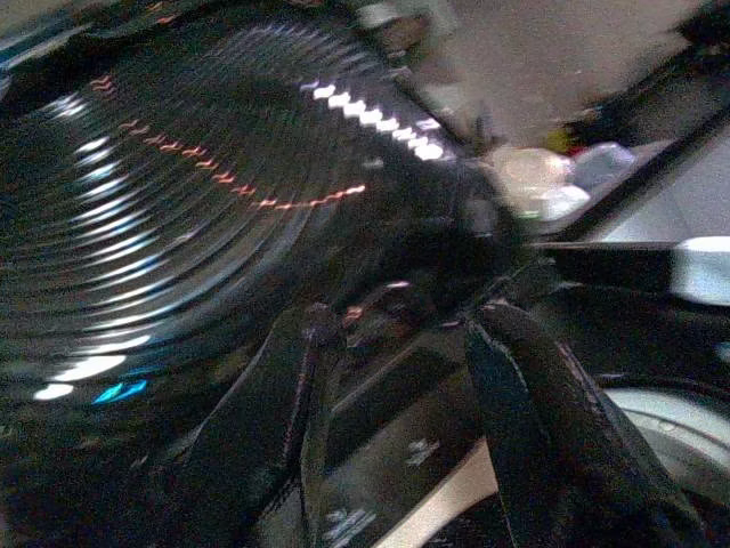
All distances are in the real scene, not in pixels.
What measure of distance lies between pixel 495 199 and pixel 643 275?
120 millimetres

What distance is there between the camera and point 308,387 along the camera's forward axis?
0.070m

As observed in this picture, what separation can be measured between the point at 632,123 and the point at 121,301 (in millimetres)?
942

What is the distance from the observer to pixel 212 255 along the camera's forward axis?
0.446 m

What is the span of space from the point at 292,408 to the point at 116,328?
1.354 ft

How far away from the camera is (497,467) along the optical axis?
0.085m

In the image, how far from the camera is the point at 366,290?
0.355 m

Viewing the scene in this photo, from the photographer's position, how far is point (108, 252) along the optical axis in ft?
1.508

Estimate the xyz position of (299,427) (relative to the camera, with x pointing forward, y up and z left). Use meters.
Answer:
(0.065, -0.022, 0.010)

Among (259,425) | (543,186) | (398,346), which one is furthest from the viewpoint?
(543,186)

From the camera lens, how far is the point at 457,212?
0.354 metres

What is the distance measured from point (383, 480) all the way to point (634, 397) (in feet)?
0.687

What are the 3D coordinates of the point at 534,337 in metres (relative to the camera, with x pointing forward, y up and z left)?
(0.081, -0.011, -0.029)

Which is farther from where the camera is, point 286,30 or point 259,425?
point 286,30

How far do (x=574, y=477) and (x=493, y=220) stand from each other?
0.312m

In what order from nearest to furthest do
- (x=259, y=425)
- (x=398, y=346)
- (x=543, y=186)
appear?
1. (x=259, y=425)
2. (x=398, y=346)
3. (x=543, y=186)

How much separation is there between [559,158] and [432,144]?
57.9 centimetres

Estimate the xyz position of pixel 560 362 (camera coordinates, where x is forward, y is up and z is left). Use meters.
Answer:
(0.074, -0.014, -0.030)

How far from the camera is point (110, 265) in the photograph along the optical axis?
17.79 inches

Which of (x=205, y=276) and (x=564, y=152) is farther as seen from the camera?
(x=564, y=152)

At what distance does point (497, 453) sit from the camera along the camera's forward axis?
8.5cm

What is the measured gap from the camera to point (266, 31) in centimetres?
48.4
